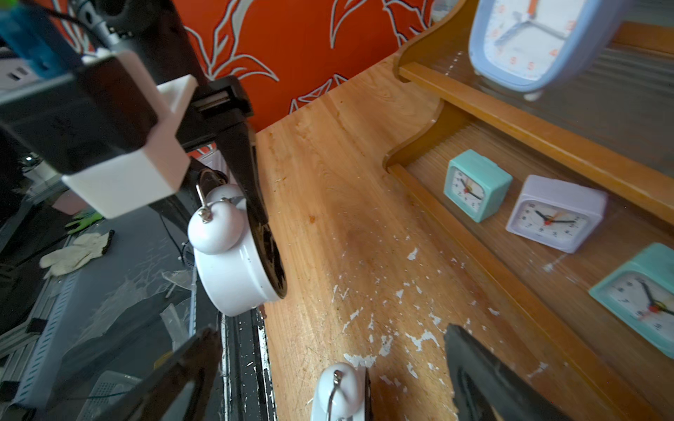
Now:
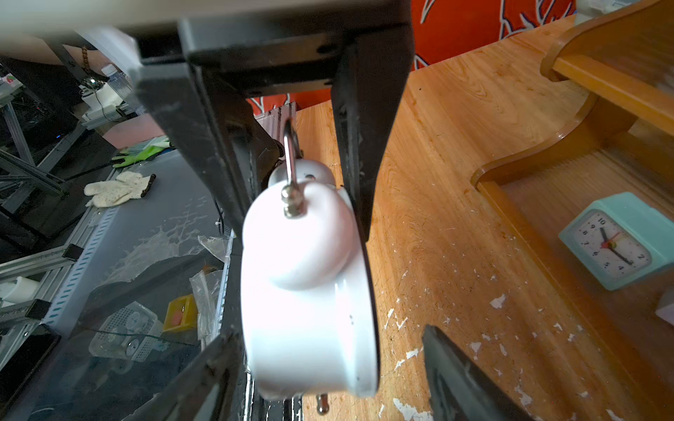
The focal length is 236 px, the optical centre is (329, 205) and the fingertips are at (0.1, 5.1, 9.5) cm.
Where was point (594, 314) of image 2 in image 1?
[469, 242]
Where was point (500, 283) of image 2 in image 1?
[412, 240]
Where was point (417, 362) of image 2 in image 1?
[359, 319]
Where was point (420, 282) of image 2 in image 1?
[355, 257]
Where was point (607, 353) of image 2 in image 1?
[482, 269]
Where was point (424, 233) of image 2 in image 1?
[355, 217]
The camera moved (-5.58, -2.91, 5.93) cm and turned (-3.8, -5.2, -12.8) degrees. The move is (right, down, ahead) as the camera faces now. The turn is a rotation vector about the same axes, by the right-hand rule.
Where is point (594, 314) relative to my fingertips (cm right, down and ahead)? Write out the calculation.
Same point in image 1: (469, 242)
Lens distortion: small
Corrected for the turn = (469, 242) rotated by (3.8, 5.2, 12.8) degrees = (487, 262)
Parallax in x = 487 − 594 = -107 px
Pixels from centre = 487 − 329 = 158 px
Depth = (focal length × move right − pixels from centre × move ahead) / parallax = (236 × (-5.58) − 158 × 5.93) / (-107) = (-1316.88 − 936.94) / (-107) = -2253.82 / (-107) = 21.1 cm
Right of the camera ≈ 23.8 cm
Down from the camera ≈ 9.2 cm
From the fingertips = (right, down, depth) − fingertips = (23.8, 9.2, 21.1) − (0.1, 5.1, 9.5) = (23.7, 4.1, 11.6) cm
Between the fingers? no
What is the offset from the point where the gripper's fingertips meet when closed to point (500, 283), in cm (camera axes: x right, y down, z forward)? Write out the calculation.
Same point in image 1: (412, 240)
Lens distortion: small
Corrected for the turn = (412, 240) rotated by (3.8, 5.2, 12.8) degrees = (427, 246)
Parallax in x = 427 − 500 = -73 px
Pixels from centre = 427 − 329 = 98 px
Depth = (focal length × move right − pixels from centre × move ahead) / parallax = (236 × (-5.58) − 98 × 5.93) / (-73) = (-1316.88 − 581.14) / (-73) = -1898.02 / (-73) = 26.0 cm
Right of the camera ≈ 18.8 cm
Down from the camera ≈ 8.1 cm
From the fingertips = (right, down, depth) − fingertips = (18.8, 8.1, 26.0) − (0.1, 5.1, 9.5) = (18.7, 3.0, 16.5) cm
Between the fingers? no
